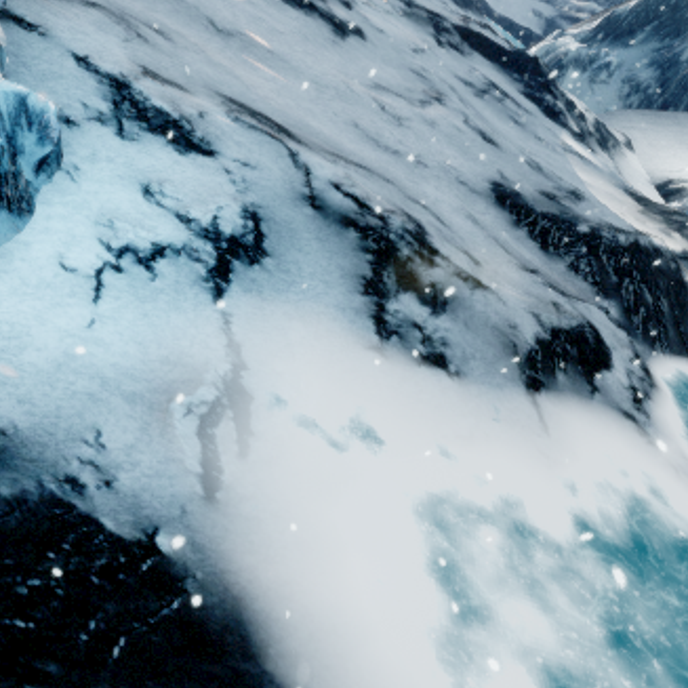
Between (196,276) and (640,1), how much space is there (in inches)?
1338

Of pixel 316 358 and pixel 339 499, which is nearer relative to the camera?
pixel 339 499

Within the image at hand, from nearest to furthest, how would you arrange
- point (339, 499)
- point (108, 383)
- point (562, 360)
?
point (108, 383) < point (339, 499) < point (562, 360)

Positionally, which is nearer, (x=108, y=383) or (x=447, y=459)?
(x=108, y=383)

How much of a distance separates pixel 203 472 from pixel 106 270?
5.84ft

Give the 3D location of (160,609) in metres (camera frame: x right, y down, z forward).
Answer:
(-0.86, 1.27, 3.16)

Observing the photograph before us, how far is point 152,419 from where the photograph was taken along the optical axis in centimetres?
422

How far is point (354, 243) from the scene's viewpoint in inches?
284

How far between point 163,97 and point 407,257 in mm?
2902

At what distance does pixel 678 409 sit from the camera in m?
9.61

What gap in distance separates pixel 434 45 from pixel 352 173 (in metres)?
12.8

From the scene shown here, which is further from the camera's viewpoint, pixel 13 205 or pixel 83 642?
pixel 13 205

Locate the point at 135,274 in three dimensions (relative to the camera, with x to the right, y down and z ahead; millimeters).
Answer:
(-1522, -486, 5167)

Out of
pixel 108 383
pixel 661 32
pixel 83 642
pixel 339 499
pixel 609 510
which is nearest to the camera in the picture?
pixel 83 642

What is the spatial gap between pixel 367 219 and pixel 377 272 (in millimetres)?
805

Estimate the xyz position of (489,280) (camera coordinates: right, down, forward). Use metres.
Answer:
(1.82, -0.75, 8.36)

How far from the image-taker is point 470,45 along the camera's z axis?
20839 mm

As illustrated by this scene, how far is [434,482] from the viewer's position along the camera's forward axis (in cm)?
548

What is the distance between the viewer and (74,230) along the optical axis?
5140mm

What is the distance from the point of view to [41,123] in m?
5.43

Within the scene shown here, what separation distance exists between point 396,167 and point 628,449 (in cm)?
524

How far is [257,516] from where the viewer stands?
4.13 metres

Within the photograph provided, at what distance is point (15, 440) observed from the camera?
11.4 ft
